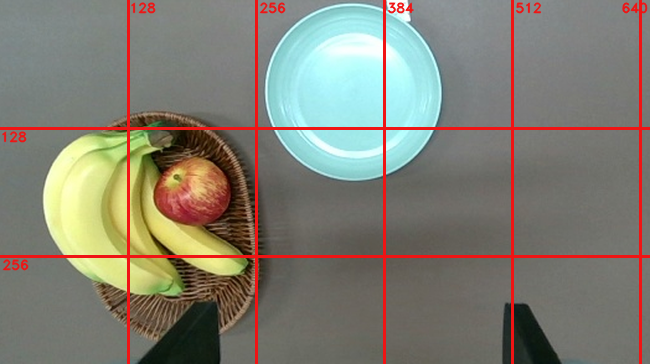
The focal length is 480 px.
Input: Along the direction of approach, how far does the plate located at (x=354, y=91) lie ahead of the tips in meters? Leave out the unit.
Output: 0.399
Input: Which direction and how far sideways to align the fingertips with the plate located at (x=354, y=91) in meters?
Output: left 0.036
